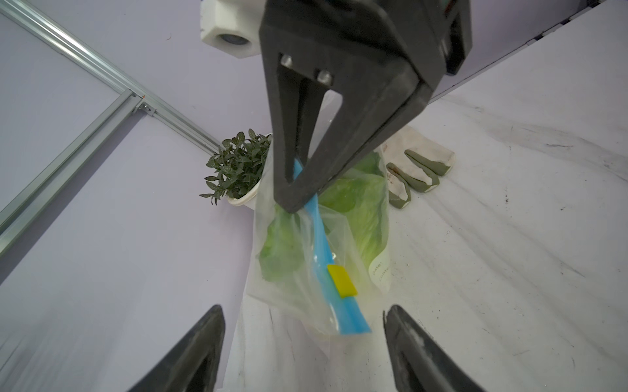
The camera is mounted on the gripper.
1. Tell me: right or left, which direction moves the gripper toward the white plant pot at pixel x=247, y=200?
1) left 2) right
1)
2. The white plant pot at pixel x=247, y=200: which way does the glove at pixel x=417, y=159 have to move to get there, right or left?
1) right 2) left
2)
